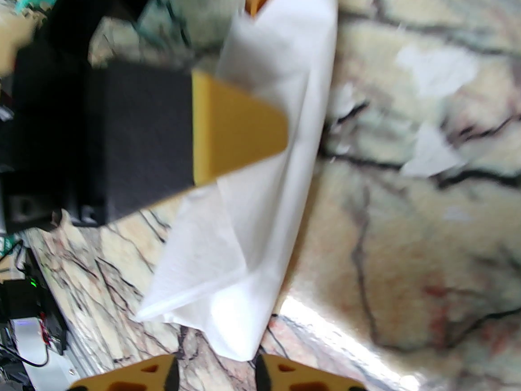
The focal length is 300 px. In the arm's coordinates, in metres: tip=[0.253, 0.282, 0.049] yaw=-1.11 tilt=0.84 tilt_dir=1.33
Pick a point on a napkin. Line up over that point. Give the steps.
Napkin: at (221, 268)
Spot straight below the gripper: (292, 305)
Gap right in the image ≈ -0.023 m
Gap up in the image ≈ 0.018 m
Image right, in the arm's axes = (cos(yaw), sin(yaw)) = (cos(-1.11), sin(-1.11)) = (0.445, -0.896)
Image up, in the arm's axes = (-sin(yaw), cos(yaw)) = (0.896, 0.445)
Move = gap right × image right + gap up × image up = -0.023 × (0.445, -0.896) + 0.018 × (0.896, 0.445) = (0.006, 0.029) m
Goal = tip + move = (0.253, 0.282) + (0.006, 0.029) = (0.259, 0.311) m
Distance to move = √(0.006² + 0.029²) = 0.030 m
Already lined up (within 0.02 m)? 0.030 ≥ 0.02, so no
